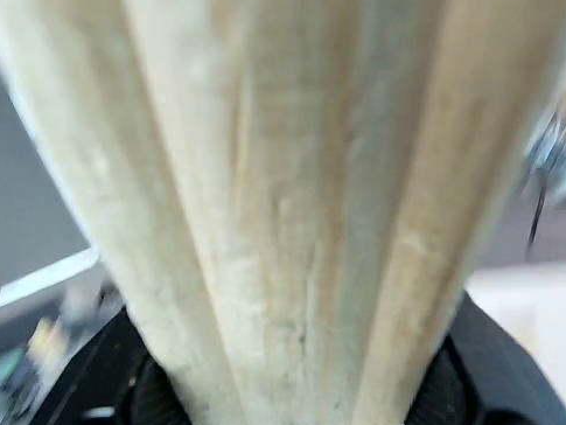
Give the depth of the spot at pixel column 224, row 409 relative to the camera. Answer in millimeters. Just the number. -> 64
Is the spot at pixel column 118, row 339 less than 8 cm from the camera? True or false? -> true
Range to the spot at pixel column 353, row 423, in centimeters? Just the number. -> 6.4
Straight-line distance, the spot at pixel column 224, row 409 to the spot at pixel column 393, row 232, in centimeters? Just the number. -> 4.7
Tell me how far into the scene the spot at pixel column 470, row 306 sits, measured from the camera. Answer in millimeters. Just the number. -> 65
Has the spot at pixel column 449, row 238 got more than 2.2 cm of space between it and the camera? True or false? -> true
